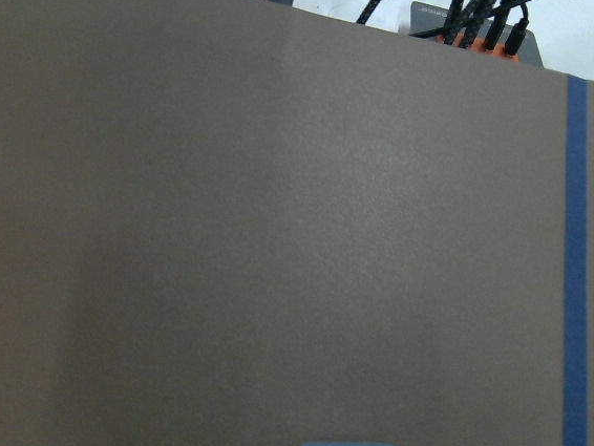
Prompt: depth from camera for pixel (356, 194)
[centimeters]
Response: I'd estimate 20.2 cm.

Prompt: Estimate depth: pixel (291, 345). [centimeters]
Response: The depth is 18.0 cm.

Prompt: How far from the camera would you say pixel (148, 111) is, in centimeters?
Response: Looks like 20.3 cm.

Prompt: Say the depth of pixel (281, 421). [centimeters]
Response: 17.1 cm.

Prompt: Guess how far pixel (215, 51) is from the lens. [centimeters]
Response: Around 21.7 cm.

Prompt: Say whether pixel (255, 295) is located less than 7.7 cm from the camera that shot this.
Response: nope

